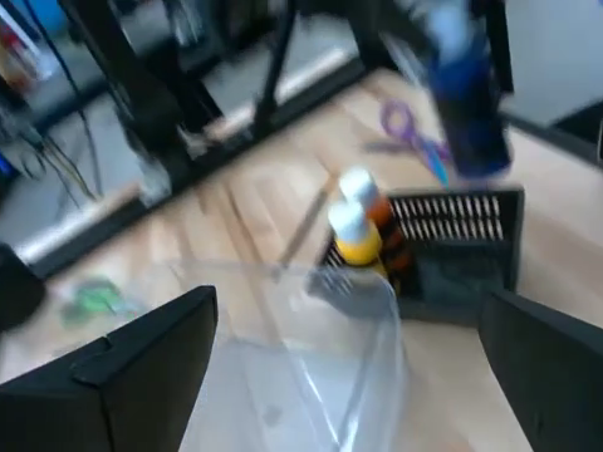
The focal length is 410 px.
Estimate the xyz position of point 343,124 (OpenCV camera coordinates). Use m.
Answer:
(0.062, -0.148, 0.597)

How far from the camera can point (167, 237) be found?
59.9 cm

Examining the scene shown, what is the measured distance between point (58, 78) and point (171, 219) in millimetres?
743

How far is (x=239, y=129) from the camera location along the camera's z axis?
70.1 cm

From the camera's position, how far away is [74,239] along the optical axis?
27.80 inches

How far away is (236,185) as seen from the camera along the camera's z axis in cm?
61.5

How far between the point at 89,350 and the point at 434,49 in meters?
0.194

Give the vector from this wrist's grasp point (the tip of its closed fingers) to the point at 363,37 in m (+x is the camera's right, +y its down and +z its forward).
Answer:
(0.020, -0.119, 0.103)

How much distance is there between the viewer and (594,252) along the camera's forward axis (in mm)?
300

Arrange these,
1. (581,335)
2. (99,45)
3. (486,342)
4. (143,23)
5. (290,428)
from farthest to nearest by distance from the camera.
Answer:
(143,23) > (99,45) > (290,428) > (486,342) > (581,335)

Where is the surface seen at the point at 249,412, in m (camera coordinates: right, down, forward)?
(-0.044, 0.156, 0.340)

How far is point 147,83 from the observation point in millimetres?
556

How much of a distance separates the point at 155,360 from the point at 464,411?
0.256 meters

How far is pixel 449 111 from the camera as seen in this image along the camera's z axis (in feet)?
0.696

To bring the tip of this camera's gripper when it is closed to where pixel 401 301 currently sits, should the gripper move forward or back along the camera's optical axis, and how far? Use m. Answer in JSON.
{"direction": "forward", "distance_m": 0.183}

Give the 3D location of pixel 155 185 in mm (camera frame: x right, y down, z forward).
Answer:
(-248, -69, 696)

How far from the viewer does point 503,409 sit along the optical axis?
0.257 m

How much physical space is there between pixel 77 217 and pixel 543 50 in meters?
2.129

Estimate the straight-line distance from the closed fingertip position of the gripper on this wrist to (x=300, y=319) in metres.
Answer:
0.284

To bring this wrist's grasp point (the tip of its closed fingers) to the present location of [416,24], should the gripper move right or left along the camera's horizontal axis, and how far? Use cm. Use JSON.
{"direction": "right", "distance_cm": 4.2}

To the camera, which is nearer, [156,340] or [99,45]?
[156,340]

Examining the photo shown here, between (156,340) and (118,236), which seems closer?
(156,340)

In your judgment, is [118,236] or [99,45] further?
[118,236]

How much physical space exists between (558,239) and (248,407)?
0.291 meters

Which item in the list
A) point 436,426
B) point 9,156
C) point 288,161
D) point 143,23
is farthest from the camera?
point 9,156

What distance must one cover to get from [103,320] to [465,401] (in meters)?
0.444

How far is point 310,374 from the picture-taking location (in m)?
0.339
